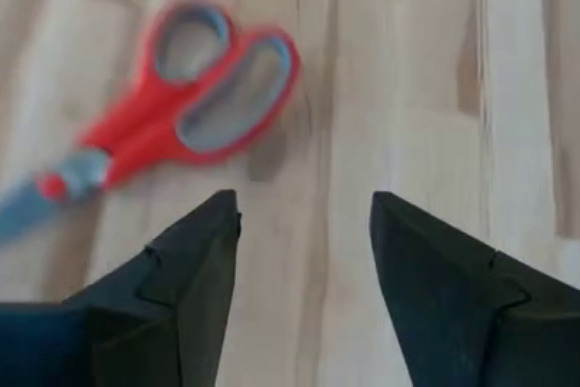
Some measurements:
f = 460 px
Find: distance between gripper tips and the scissors at pixel column 167, row 123. Use cm. Round it. Return JSON.
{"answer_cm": 10}
